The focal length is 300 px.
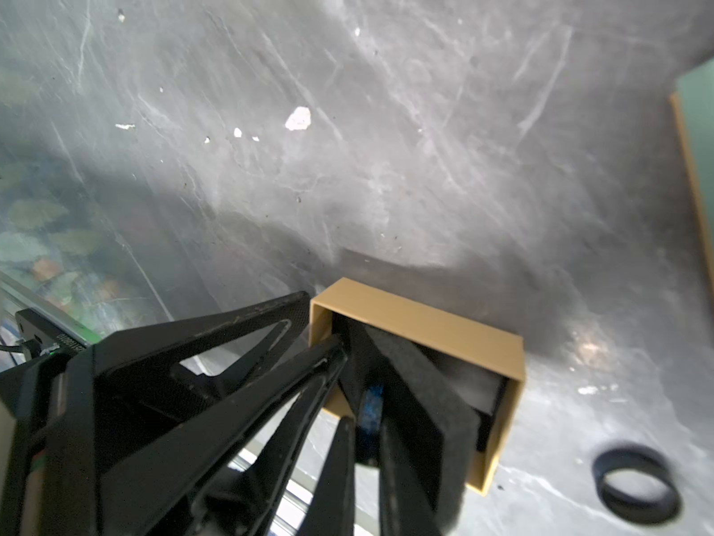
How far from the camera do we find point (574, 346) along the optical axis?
105mm

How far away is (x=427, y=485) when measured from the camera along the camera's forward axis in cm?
8.2

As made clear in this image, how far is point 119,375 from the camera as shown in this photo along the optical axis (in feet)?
0.35

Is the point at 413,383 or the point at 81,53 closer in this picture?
the point at 413,383

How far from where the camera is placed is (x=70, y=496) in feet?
0.26

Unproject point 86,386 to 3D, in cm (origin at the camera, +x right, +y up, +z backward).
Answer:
(-9.1, -3.7, -10.2)

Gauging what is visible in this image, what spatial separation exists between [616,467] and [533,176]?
0.324 feet

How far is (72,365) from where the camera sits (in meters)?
0.11

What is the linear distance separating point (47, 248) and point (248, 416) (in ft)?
0.99

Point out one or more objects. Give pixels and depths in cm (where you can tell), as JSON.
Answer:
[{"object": "tan box", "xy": [426, 320], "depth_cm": 11.5}, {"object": "worktop", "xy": [381, 139], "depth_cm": 11.4}, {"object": "black ring", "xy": [634, 482]}]

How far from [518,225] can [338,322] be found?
3.03 inches

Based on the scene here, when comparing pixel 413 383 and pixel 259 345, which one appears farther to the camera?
pixel 259 345

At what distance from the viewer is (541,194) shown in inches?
3.80

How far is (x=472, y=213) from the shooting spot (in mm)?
107

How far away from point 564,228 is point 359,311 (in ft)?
0.24

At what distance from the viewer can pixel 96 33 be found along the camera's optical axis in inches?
6.53

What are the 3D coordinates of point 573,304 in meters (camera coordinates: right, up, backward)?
(0.073, -0.011, -0.101)

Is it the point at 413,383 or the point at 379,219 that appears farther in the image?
the point at 379,219
